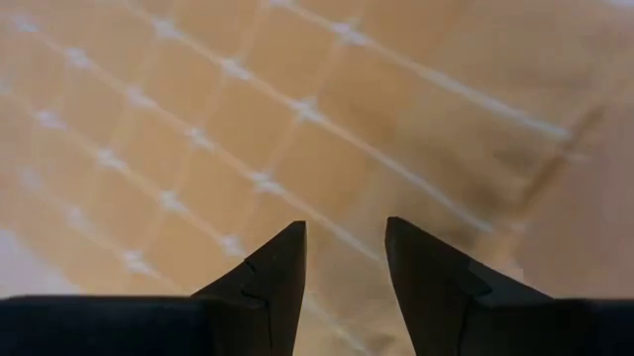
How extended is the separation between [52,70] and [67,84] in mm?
11

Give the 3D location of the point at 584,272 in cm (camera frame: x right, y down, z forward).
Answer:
(8.8, 3.0, 10.5)

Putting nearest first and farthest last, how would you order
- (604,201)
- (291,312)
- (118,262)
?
(291,312) < (604,201) < (118,262)

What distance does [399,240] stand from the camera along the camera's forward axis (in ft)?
0.312

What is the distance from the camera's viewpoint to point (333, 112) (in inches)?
4.74

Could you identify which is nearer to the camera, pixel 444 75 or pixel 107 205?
pixel 444 75

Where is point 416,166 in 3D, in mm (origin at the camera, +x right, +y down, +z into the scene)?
(35, -5, 115)

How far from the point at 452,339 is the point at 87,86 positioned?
0.566 ft

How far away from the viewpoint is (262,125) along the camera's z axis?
12.7cm

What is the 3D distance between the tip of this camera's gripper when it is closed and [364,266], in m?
0.018

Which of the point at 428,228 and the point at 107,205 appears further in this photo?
the point at 107,205

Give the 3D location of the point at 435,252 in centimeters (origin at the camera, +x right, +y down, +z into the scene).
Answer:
(2.9, 1.8, 8.0)

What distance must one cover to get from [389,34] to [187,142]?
9.2cm

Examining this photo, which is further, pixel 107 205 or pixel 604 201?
pixel 107 205

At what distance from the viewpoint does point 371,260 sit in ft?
0.393

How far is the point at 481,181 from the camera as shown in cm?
11.0

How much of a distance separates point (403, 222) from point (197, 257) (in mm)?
87

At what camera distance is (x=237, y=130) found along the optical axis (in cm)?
13.0

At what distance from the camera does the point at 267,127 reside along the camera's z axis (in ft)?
0.413

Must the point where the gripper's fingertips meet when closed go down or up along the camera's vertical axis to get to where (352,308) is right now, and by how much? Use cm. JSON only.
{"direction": "down", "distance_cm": 2.9}

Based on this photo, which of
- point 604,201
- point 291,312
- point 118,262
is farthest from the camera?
point 118,262

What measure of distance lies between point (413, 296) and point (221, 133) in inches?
3.72

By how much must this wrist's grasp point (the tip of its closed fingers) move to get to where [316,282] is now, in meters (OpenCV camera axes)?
(-0.011, 0.020, 0.014)

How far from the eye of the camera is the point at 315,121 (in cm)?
12.1

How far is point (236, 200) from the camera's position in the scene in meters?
0.130

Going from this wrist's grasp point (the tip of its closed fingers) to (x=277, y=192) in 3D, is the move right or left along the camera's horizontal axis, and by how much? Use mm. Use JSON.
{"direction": "left", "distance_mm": 26}

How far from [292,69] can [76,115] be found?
0.345 feet
